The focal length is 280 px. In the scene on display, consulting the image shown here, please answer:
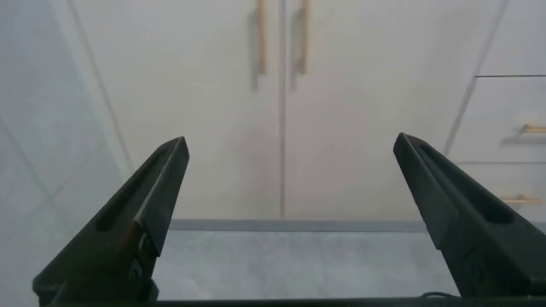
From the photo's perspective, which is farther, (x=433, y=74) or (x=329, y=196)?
(x=329, y=196)

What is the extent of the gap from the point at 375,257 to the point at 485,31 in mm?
623

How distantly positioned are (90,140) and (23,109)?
15.1cm

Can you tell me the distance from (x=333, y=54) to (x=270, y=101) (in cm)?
16.0

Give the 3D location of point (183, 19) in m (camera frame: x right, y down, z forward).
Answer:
(-0.162, -0.255, 0.513)

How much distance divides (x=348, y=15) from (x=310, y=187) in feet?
1.351

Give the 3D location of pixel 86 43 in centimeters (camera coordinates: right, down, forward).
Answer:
(-36.5, -22.4, 54.6)

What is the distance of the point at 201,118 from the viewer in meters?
0.629

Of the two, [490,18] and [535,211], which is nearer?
[490,18]

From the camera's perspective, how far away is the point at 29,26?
1.557 ft

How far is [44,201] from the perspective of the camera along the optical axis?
0.521 m

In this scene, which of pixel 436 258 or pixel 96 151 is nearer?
pixel 96 151

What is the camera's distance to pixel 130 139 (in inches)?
26.11

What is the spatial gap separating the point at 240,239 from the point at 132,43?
61.0 centimetres

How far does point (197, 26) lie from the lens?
519mm

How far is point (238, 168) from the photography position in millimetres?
708

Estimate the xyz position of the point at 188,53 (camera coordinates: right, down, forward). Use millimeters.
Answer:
(-164, -205, 548)

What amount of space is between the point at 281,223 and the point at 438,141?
0.493 meters

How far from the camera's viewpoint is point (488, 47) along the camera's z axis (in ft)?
1.729

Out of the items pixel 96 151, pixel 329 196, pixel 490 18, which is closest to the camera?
pixel 490 18

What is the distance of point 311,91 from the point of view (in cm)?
58.7

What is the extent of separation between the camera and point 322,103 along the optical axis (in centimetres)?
60.1

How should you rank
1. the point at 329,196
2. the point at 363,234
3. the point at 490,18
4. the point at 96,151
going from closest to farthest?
the point at 490,18 < the point at 96,151 < the point at 329,196 < the point at 363,234
